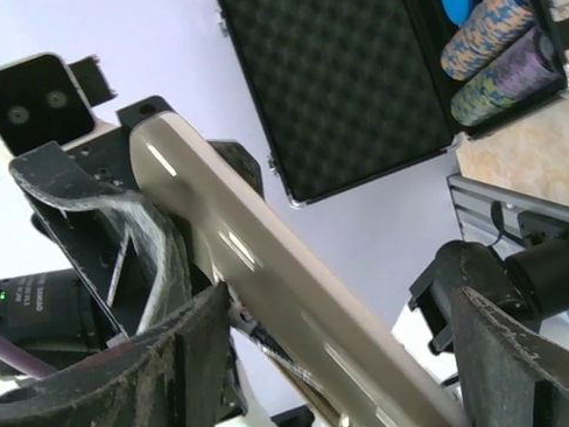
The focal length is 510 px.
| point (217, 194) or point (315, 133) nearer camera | point (217, 194) |
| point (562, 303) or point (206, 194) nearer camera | point (206, 194) |
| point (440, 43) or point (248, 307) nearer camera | point (248, 307) |
